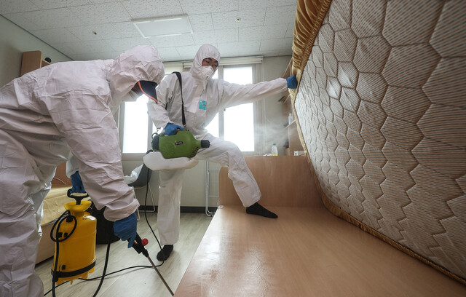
The longest side of the worker in white protective suit @ 196,121 is approximately 1.80 metres.
Width-wise, the handheld fogging sprayer @ 174,151 comes in at 0.22 metres.
The photo places the worker in white protective suit @ 196,121 at a depth of 1.95 metres.
The longest visible dimension of the yellow pressure sprayer @ 73,242 is 0.57 metres.
The width of the blue rubber glove @ 127,228 is 0.11 metres.
